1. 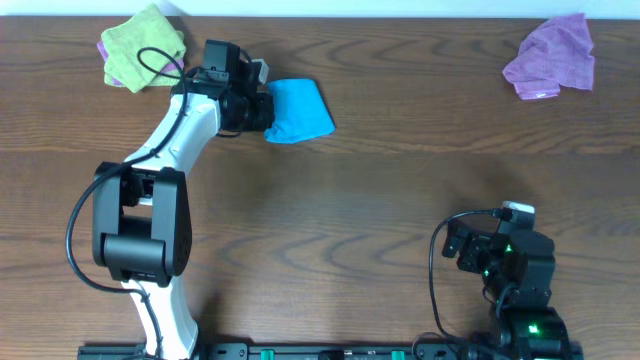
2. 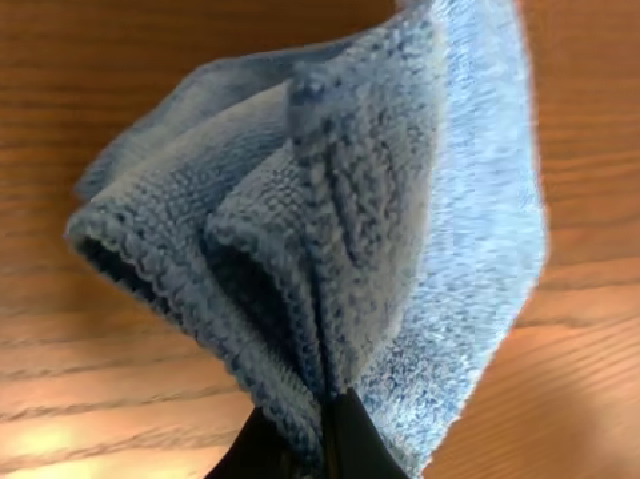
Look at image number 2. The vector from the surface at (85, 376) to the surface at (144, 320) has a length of 24 mm.
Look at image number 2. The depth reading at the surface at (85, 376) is 133 mm.
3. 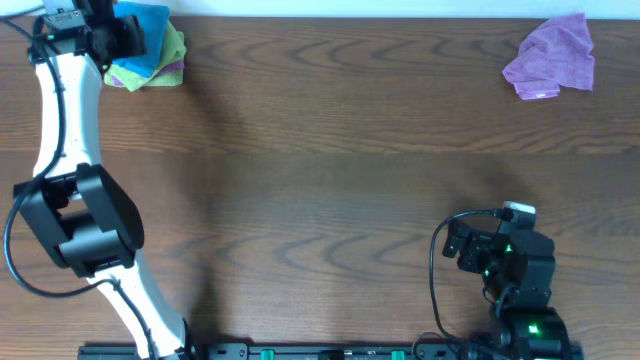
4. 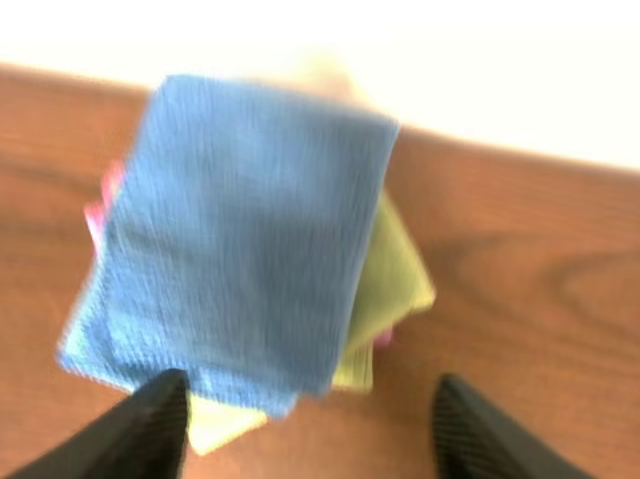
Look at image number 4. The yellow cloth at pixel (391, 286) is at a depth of 223 mm.
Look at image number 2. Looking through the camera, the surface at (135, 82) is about 135 mm away.
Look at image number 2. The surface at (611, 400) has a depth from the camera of 244 mm.
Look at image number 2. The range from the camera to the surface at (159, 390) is 143 mm.
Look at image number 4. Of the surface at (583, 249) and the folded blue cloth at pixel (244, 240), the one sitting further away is the surface at (583, 249).
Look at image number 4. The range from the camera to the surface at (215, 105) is 206 mm.
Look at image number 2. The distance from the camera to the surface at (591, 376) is 236 mm.
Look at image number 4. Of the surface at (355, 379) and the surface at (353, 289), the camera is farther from the surface at (355, 379).
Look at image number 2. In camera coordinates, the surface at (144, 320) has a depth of 140 mm.
